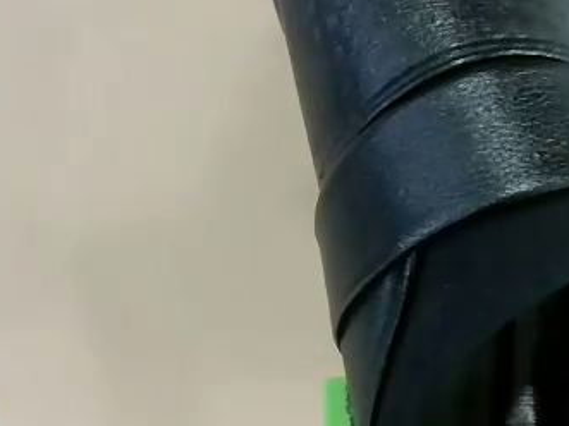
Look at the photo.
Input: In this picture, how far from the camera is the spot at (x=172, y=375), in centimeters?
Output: about 41.7 centimeters
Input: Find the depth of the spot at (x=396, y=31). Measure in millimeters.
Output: about 110 millimeters
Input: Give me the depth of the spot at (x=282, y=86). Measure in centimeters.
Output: about 35.9 centimeters
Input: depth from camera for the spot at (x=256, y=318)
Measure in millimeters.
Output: about 399 millimeters
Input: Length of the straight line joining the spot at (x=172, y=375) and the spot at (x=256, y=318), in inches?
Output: about 3.0 inches
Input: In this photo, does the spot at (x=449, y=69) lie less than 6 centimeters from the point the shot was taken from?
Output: no
